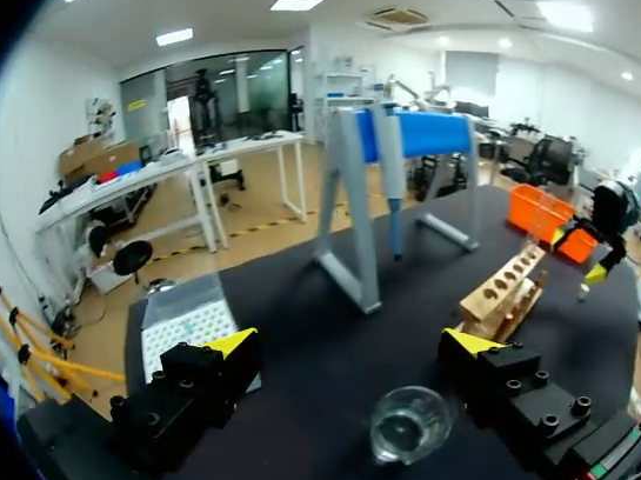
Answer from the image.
greater camera distance (the pipette seen at (x=394, y=172), the spot at pixel (x=419, y=67)): The spot at pixel (x=419, y=67)
the grey tip box seen at (x=189, y=324) depth: 26.6 cm
nearest to cam (the spot at pixel (x=187, y=177)|the spot at pixel (x=141, y=197)): The spot at pixel (x=141, y=197)
the spot at pixel (x=296, y=419) camera distance: 22.7 cm
Distance (the spot at pixel (x=301, y=244), the grey tip box seen at (x=189, y=324)): 29.2 cm
depth gap the spot at pixel (x=364, y=82) vs the spot at pixel (x=301, y=244): 379.2 cm
camera depth of the spot at pixel (x=483, y=195): 69.3 cm
